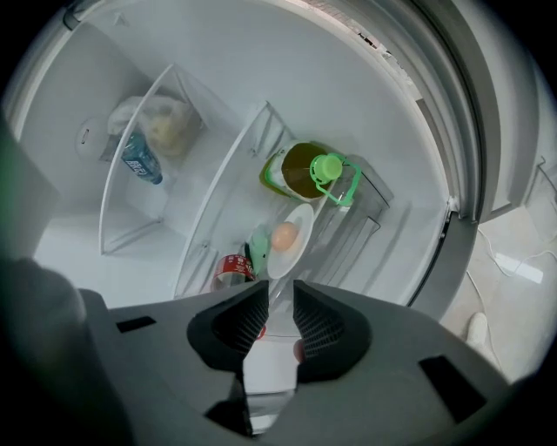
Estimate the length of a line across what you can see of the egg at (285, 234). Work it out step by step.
Physical size ≈ 5.7 cm
Opposite edges: (274, 248), (294, 224)
Size in the image = √((294 − 274)² + (248 − 224)²) = 31 px
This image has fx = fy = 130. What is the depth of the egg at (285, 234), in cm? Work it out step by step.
Distance from the camera = focal length × physical size / size in the image = 130 × 5.7 / 31 = 23.9 cm
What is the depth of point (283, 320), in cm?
22.9
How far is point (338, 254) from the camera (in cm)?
22.9
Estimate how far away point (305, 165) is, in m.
0.18
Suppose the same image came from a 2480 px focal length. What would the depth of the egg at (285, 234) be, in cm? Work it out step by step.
Distance from the camera = focal length × physical size / size in the image = 2480 × 5.7 / 31 = 456.0 cm
